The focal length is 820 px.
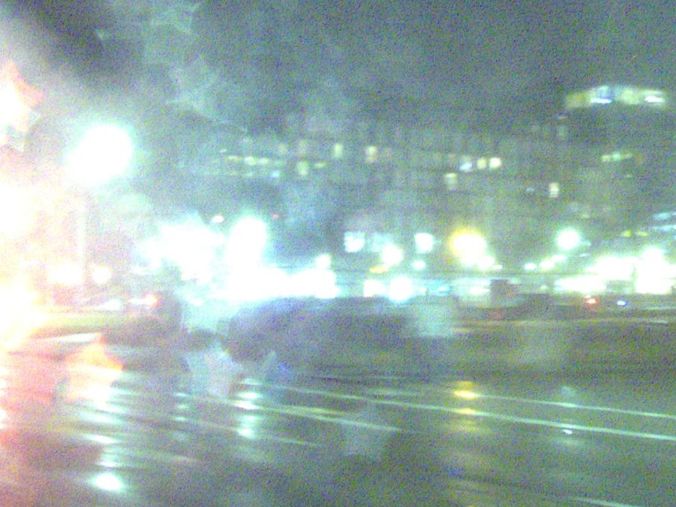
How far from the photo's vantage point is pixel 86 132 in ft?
62.9

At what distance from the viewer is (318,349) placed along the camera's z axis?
17.1m

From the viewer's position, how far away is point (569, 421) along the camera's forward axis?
10.3 meters

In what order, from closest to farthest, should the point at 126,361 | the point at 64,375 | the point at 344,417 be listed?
the point at 344,417 < the point at 64,375 < the point at 126,361

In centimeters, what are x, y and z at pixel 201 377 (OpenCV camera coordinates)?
(-253, 223, 1493)

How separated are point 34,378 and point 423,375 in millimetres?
7380

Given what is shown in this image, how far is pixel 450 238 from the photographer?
199 feet

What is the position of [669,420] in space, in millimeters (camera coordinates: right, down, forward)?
(4086, 2020, 10594)

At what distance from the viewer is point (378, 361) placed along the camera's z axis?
53.6 feet

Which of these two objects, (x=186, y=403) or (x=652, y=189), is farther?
(x=652, y=189)

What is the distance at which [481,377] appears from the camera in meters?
16.2

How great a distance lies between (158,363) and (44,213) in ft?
47.4

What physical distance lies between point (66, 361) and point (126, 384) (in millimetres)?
4888

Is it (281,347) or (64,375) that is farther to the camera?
(281,347)

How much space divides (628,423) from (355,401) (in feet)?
12.0

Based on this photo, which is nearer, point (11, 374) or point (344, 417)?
point (344, 417)

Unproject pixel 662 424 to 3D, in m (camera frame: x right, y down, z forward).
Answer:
(3.85, 1.99, 10.19)

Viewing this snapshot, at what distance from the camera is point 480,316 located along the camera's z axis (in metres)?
44.2

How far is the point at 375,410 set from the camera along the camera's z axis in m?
10.9

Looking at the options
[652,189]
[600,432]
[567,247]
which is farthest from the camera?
[652,189]

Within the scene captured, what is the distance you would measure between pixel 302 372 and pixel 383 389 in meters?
2.68

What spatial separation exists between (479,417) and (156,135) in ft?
39.8

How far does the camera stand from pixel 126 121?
1937 cm
